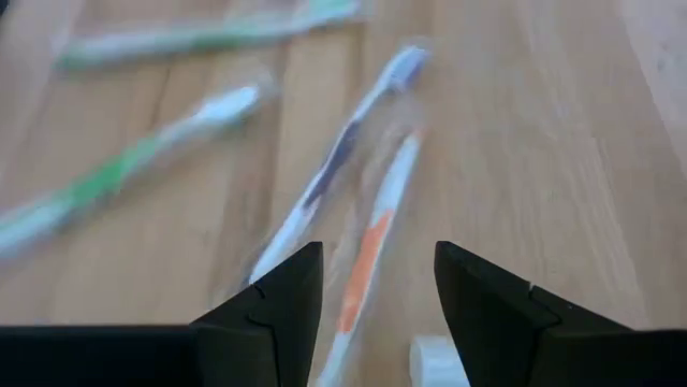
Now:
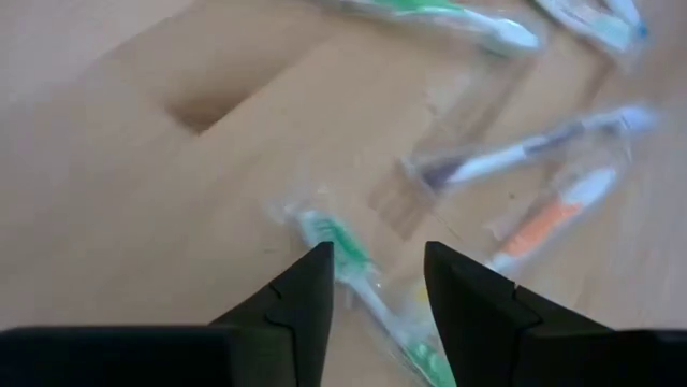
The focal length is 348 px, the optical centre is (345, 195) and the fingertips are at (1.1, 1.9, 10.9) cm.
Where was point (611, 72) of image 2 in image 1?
[365, 33]
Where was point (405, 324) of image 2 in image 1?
out of view
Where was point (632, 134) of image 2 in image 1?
[412, 82]
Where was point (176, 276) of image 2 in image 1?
out of view
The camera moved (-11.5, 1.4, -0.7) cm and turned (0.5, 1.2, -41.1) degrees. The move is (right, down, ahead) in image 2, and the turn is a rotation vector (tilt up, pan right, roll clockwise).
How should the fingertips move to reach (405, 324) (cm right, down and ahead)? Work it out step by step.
Same point in image 1: out of view, so can't triangulate
Estimated depth ≈ 14.5 cm
Right of the camera = (x - centre x) · depth / focal length = (405 - 345) · 14.5 / 348 = 2.5 cm
Down from the camera = (y - centre y) · depth / focal length = (324 - 195) · 14.5 / 348 = 5.4 cm
Offset = (right, down, depth) - fingertips = (2.5, 5.4, 14.5) - (1.1, 1.9, 10.9) = (1.4, 3.5, 3.6) cm
Between the fingers? no
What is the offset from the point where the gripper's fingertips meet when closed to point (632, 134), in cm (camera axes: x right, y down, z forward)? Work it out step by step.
Same point in image 1: (412, 82)
Lens distortion: small
Corrected for the turn = (412, 82) rotated by (-0.5, -1.2, 41.1) degrees = (461, 154)
Disparity in x = 461 - 632 = -171 px
Pixels from centre = 461 - 345 = 116 px
Depth = (focal length · move right - pixels from centre · move ahead) / disparity = (348 · (-11.5) - 116 · (-0.7)) / (-171) = (-4002 - (-81.2)) / (-171) = -3920.8 / (-171) = 22.9 cm
Right of the camera ≈ 19.2 cm
Down from the camera ≈ -4.0 cm
Offset = (right, down, depth) - fingertips = (19.2, -4.0, 22.9) - (1.1, 1.9, 10.9) = (18.1, -5.9, 12.0) cm
Between the fingers? no
